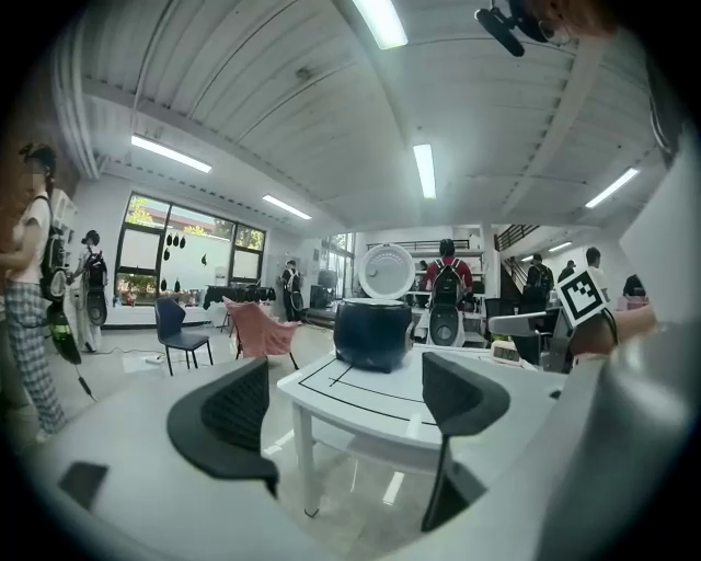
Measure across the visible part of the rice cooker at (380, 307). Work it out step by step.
True size ≈ 24.1 cm
Endpoints: (339, 305), (410, 309)
Size in the image = √((410 − 339)² + (309 − 305)²) = 71 px
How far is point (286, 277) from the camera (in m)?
4.086
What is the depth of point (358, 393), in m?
0.373
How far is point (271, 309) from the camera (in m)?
3.945
